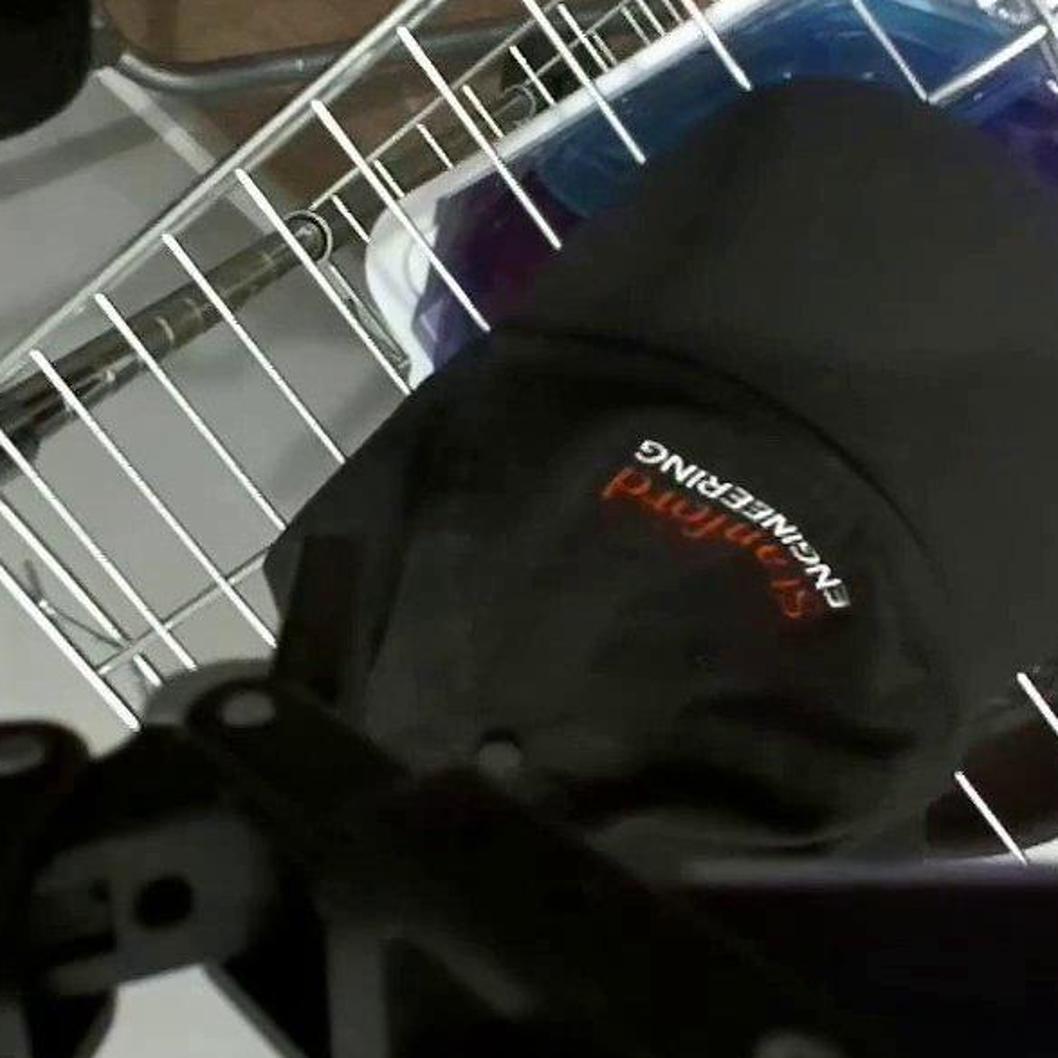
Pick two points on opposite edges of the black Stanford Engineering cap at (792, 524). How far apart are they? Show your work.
True size ~ 15.2 cm
Edges: (520, 310), (1000, 687)
Size in pixels = sqrt((1000 - 520)**2 + (687 - 310)**2) = 610 px
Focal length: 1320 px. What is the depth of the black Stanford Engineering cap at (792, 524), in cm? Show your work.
Distance from the camera = focal length * true size / size in pixels = 1320 * 15.2 / 610 = 32.9 cm
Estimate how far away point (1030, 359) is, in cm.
30.6
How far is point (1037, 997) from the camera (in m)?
0.085
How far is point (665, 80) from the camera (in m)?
0.490
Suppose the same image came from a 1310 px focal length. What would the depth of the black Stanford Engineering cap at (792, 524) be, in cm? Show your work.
Distance from the camera = focal length * true size / size in pixels = 1310 * 15.2 / 610 = 32.6 cm
